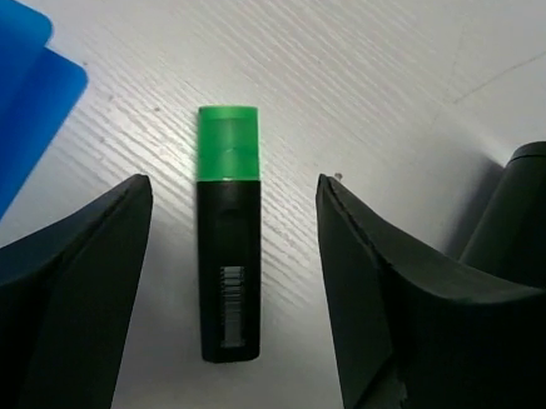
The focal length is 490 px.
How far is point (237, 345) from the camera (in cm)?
19.6
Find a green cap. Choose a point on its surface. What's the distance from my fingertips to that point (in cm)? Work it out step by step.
Where the fingertips would meet: pixel (232, 188), depth ≈ 14.9 cm
Green cap: pixel (226, 126), depth ≈ 20.5 cm
Forward = object depth − fingertip depth = 20.5 − 14.9 = 5.6 cm
Right of the fingertips ≈ -0.5 cm
Down from the fingertips ≈ -1.9 cm
Straight-line distance = √(forward² + right² + down²) = √(5.6² + (-0.5)² + (-1.9)²) = 5.9 cm
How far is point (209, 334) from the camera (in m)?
0.196
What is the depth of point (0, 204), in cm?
19.4
